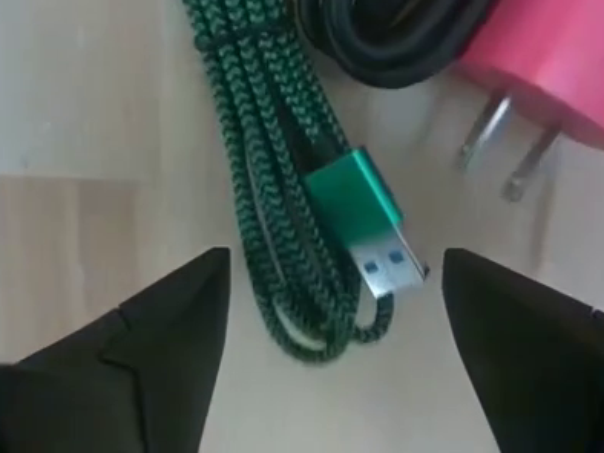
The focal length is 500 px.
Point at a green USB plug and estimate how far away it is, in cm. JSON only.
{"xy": [365, 221], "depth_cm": 9.6}
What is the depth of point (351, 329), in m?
0.105
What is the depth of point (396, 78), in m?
0.091
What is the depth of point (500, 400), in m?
0.083
